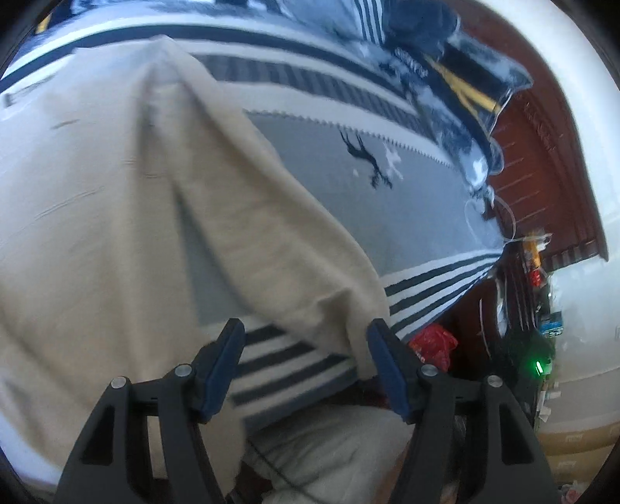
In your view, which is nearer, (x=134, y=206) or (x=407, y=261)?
(x=134, y=206)

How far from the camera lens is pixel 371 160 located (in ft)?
1.111

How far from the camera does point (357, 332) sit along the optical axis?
20.7cm

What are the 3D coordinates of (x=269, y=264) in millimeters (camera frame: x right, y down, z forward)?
(-32, 3, 200)

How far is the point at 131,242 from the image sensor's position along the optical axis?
0.476ft

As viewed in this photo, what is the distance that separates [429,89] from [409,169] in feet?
1.290

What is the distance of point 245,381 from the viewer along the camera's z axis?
0.570 ft

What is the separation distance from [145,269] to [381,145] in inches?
15.54

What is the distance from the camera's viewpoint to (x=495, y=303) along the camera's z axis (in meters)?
0.618

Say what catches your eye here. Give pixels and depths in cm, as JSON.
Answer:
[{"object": "sweater", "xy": [116, 217], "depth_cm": 14.1}, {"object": "bed", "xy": [349, 202], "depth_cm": 28.7}]

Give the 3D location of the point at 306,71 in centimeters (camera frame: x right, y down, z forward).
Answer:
(-0.1, -35.4, 34.7)

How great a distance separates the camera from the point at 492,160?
1.748ft

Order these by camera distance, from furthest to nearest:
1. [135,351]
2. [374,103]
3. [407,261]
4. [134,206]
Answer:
[374,103] > [407,261] > [134,206] > [135,351]

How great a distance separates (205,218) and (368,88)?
506mm

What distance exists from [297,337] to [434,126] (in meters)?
0.653

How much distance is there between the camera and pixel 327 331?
0.212 meters

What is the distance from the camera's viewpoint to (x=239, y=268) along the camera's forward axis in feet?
0.626

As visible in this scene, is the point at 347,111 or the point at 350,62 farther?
the point at 350,62
